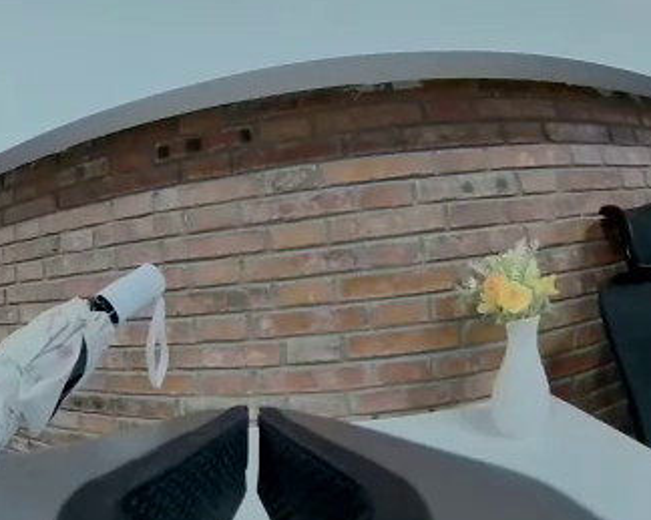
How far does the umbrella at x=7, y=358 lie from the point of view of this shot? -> 12.3 centimetres
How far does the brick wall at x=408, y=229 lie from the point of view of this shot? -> 62.5 centimetres
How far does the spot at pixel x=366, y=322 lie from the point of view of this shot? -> 61.3 centimetres
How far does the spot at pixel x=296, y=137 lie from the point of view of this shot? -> 62.0 centimetres
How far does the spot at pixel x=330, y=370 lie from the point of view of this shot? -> 60.5 centimetres
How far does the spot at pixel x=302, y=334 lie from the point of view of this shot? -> 60.4 centimetres
